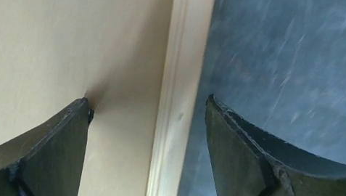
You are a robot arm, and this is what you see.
- dist the surface at (281, 170) to the surface at (77, 2): 11.2 cm
- extra camera distance the surface at (43, 100) compared to the surface at (281, 170): 9.1 cm
- true distance the board at (4, 3) to the surface at (87, 18): 4.1 cm
- estimated 3D distance, the surface at (231, 70) to the surface at (143, 117): 5.0 cm
- line length the surface at (90, 45) to the surface at (43, 100): 4.1 cm
- lens-to-board at (4, 3) distance: 13.8 cm
